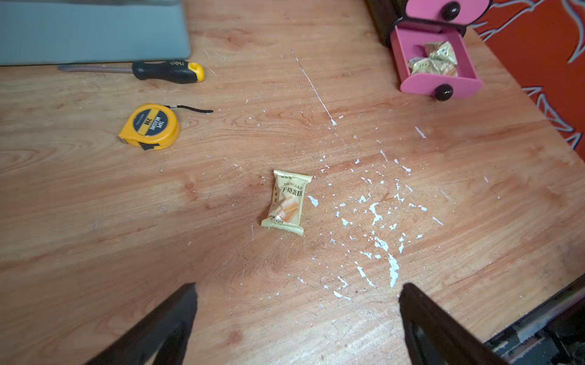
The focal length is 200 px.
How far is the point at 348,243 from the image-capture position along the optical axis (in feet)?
0.911

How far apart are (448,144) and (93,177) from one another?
21.94 inches

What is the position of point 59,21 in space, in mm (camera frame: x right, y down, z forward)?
(-283, -175, 245)

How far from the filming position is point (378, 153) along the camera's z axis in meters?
0.347

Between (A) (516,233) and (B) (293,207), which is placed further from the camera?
(A) (516,233)

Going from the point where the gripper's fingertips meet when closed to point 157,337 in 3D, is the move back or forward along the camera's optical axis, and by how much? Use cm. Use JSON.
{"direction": "back", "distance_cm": 2.1}

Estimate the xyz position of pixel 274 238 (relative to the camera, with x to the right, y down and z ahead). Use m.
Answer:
(-0.026, 0.074, 0.263)

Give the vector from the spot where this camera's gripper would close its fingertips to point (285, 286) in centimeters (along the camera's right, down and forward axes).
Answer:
(-1.2, 7.2, 14.9)

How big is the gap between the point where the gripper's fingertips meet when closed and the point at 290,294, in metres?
0.167

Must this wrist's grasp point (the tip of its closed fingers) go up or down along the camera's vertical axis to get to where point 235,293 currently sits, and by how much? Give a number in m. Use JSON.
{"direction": "down", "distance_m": 0.074}

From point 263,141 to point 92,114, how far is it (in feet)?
0.766

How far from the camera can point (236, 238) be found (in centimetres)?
25.4

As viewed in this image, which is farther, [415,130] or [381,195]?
[415,130]

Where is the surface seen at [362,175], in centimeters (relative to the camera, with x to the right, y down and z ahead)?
(10.7, -0.2, 32.4)

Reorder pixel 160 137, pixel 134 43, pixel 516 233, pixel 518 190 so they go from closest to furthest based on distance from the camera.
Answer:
pixel 160 137 → pixel 134 43 → pixel 516 233 → pixel 518 190

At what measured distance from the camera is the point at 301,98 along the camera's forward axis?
36.2 cm

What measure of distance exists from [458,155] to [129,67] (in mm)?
575

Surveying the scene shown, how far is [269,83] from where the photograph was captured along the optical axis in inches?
14.21

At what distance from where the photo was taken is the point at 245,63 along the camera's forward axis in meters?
0.369

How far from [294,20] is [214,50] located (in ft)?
0.631

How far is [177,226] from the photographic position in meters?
0.248

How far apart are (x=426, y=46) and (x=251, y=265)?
0.556m

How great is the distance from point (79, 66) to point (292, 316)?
0.440 metres

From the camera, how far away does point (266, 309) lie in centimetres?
23.2

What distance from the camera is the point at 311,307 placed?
241mm

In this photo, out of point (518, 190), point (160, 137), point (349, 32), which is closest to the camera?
point (160, 137)

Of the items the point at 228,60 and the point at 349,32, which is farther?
the point at 349,32
